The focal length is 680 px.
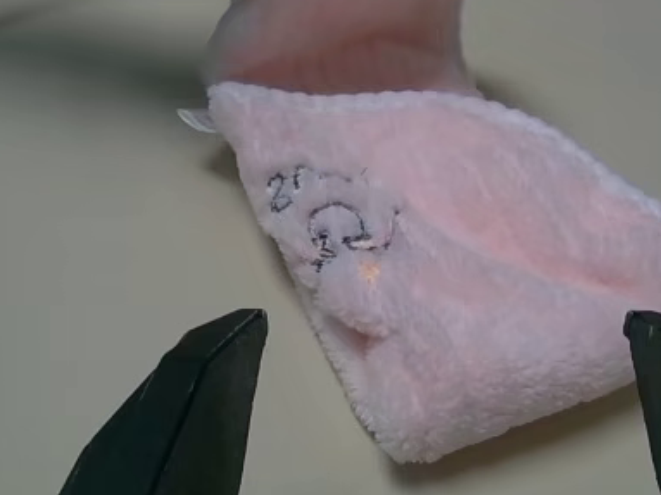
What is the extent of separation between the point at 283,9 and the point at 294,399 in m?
0.148

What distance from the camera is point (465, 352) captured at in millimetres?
182

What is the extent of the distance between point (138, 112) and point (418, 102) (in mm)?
123

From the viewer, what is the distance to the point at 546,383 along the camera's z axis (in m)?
0.184

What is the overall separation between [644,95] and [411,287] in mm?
260

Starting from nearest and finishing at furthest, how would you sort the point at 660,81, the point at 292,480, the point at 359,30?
1. the point at 292,480
2. the point at 359,30
3. the point at 660,81

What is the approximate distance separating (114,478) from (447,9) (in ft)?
0.850

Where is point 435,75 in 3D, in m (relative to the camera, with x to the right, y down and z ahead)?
(0.047, -0.076, 0.301)

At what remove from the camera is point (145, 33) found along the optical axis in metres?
0.353

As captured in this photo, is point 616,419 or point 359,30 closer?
point 616,419

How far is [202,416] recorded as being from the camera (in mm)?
93

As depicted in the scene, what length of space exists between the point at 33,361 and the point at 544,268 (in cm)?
15.4

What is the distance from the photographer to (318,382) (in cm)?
20.1

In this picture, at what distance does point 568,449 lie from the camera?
7.64 inches

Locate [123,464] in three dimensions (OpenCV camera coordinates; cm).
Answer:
(-2.4, 2.6, 8.0)

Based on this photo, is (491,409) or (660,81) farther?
(660,81)

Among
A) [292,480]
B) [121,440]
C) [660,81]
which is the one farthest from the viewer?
[660,81]

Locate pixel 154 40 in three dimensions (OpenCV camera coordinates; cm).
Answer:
(-8.7, -10.3, 34.8)

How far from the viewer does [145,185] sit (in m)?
0.260

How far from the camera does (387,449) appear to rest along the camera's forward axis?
0.594ft

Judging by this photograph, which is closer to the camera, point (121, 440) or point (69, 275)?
point (121, 440)

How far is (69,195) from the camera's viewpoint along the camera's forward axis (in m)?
0.251

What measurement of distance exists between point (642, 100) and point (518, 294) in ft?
0.765
